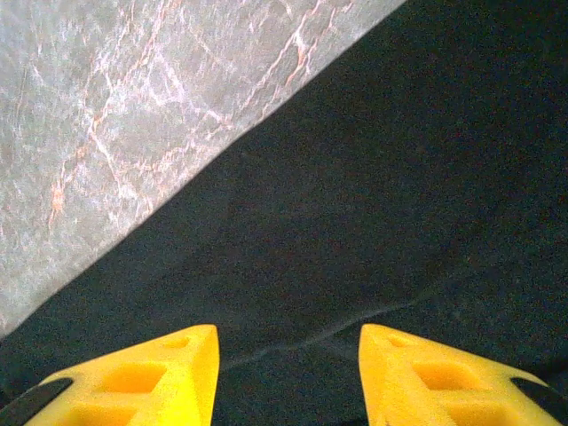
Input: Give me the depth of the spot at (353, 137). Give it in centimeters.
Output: It's 14.5 cm away.
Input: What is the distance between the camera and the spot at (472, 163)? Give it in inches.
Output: It's roughly 5.1 in from the lens.
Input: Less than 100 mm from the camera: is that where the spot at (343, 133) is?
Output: no
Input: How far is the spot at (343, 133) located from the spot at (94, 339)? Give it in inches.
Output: 8.9 in or so.
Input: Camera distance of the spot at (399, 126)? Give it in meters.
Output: 0.137 m, roughly.
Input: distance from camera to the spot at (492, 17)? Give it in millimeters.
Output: 117 mm.
